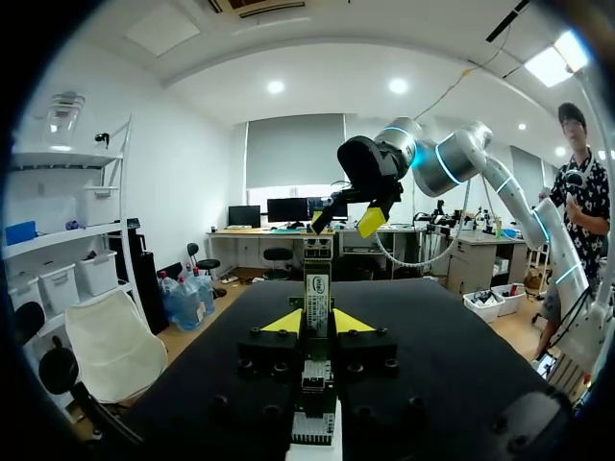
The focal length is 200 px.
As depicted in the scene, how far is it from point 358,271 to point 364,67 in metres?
2.43

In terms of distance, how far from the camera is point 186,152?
2.07 meters

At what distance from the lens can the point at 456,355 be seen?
268mm

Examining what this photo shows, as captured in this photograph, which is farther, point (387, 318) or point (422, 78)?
point (422, 78)

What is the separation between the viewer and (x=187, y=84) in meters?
1.51

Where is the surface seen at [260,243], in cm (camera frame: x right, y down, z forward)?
(-89.9, 13.7, 316.1)

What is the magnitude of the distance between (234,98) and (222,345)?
9.453 ft

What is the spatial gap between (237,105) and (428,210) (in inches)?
128.59

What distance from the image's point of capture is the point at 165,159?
1.73 metres

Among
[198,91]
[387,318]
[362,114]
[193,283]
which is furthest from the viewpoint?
[362,114]

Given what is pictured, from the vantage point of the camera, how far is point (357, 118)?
9.251 feet

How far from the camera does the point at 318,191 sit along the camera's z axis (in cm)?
307.8

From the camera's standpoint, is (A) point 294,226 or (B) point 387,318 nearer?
(B) point 387,318

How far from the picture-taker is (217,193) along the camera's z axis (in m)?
2.88

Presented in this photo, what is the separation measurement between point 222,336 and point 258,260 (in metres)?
3.00

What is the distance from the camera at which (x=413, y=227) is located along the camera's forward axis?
2537 mm

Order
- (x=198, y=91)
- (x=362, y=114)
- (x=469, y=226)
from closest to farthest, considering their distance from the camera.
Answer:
1. (x=198, y=91)
2. (x=469, y=226)
3. (x=362, y=114)

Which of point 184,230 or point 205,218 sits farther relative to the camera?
point 205,218

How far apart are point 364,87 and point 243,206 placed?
255.6 cm

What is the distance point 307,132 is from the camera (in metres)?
2.93

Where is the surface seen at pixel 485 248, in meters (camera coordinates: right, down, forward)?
(1.636, 0.130, 1.454)

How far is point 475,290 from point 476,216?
1.37 metres

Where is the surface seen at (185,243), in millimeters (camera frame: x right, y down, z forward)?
(-1655, 108, 2172)
